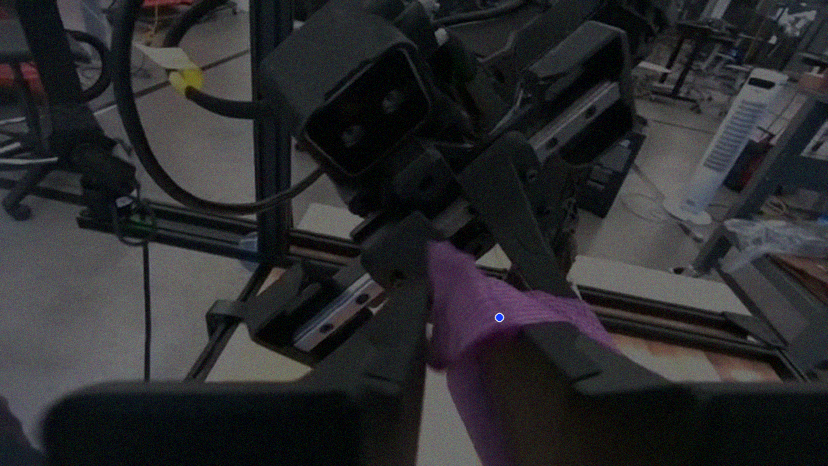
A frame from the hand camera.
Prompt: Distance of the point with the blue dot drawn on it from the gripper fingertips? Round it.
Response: roughly 1 inch

